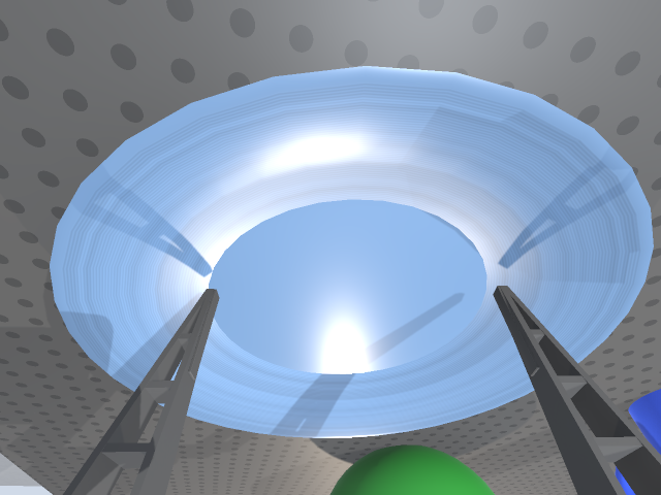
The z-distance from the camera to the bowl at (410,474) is 0.246 meters.
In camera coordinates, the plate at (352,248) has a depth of 0.125 meters.
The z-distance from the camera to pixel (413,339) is 0.170 meters.
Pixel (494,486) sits 0.403 meters from the camera.
